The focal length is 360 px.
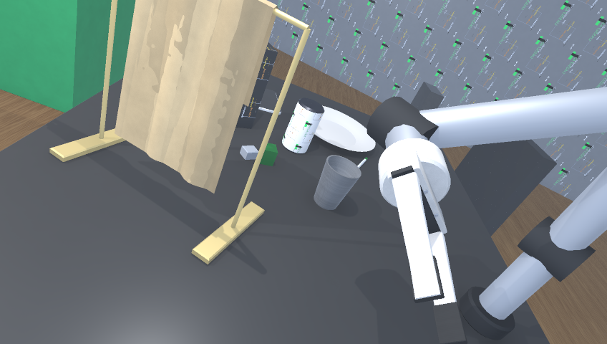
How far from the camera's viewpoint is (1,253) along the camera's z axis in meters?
0.420

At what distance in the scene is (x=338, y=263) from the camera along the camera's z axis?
621 millimetres

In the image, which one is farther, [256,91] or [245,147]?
[256,91]

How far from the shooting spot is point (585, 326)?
211.8 centimetres

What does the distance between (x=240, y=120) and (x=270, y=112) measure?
16.3 centimetres

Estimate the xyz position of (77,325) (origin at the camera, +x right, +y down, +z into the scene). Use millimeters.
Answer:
(-244, 165, 389)

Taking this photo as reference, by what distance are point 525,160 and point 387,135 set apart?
1.859 meters

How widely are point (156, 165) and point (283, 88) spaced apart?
32.3 centimetres

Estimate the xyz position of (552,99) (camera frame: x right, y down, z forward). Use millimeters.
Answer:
(284, -82, 410)

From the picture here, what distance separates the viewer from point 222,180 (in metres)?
0.685

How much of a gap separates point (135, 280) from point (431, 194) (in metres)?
0.372

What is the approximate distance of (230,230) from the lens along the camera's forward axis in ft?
1.870

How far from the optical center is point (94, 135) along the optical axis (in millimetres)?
629

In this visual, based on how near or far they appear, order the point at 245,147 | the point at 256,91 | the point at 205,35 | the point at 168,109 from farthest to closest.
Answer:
the point at 256,91 > the point at 245,147 > the point at 168,109 > the point at 205,35

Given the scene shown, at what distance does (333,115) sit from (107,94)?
68.9 cm

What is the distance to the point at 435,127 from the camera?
1.428 feet

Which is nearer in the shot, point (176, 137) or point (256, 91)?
point (176, 137)

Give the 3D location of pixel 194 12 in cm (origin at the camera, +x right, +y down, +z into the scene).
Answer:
(-13.9, -20.3, 45.9)

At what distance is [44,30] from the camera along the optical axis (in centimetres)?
167.0

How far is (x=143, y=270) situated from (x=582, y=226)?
0.594 m

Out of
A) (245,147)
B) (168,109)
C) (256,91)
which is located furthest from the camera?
(256,91)

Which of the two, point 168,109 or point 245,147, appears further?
point 245,147

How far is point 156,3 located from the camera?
477mm
